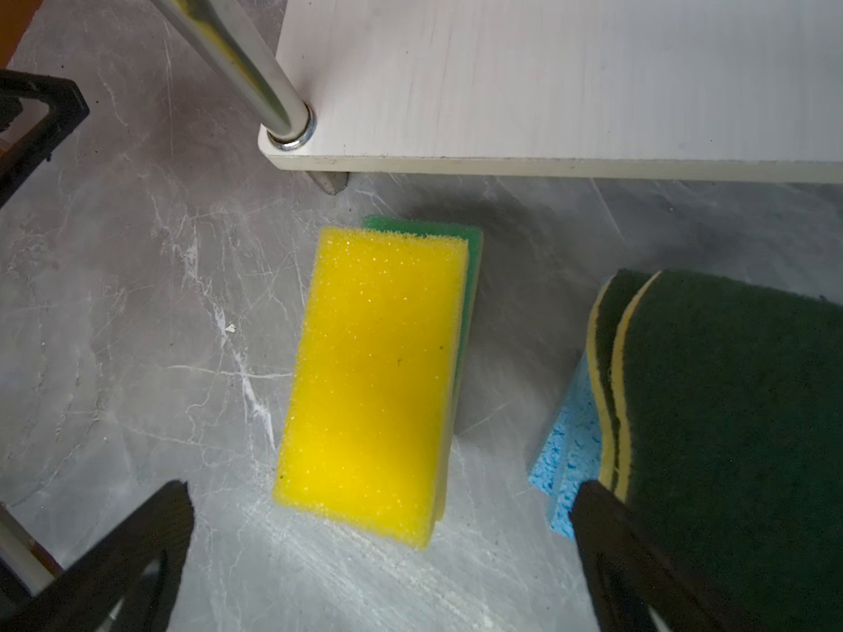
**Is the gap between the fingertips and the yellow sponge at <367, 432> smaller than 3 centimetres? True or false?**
false

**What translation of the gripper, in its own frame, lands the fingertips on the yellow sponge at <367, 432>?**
left 0.6 centimetres, down 3.1 centimetres, forward 5.0 centimetres

